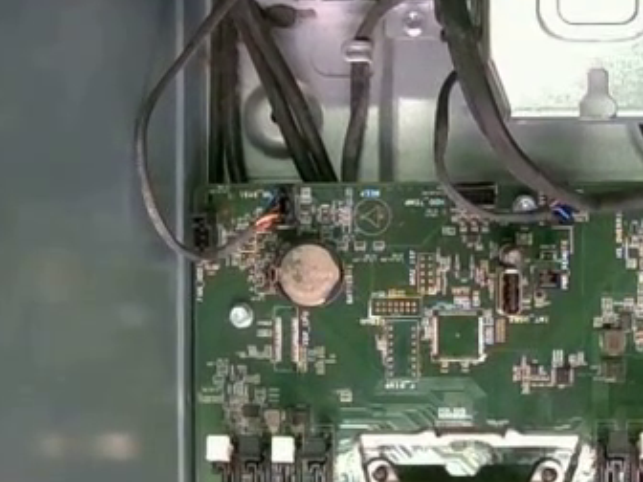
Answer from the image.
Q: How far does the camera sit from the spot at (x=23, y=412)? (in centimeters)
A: 16.5
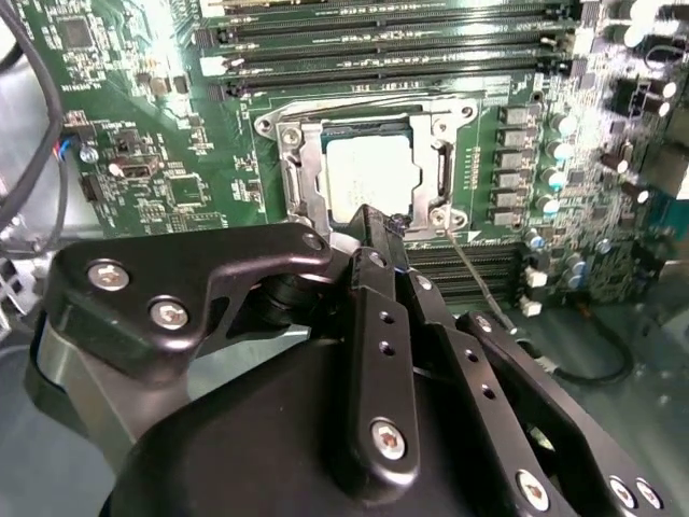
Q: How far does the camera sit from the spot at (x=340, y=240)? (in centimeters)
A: 13.4
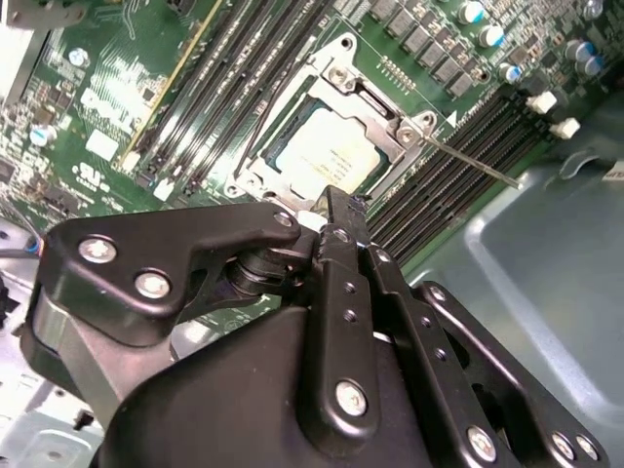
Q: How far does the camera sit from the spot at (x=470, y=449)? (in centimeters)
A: 6.3
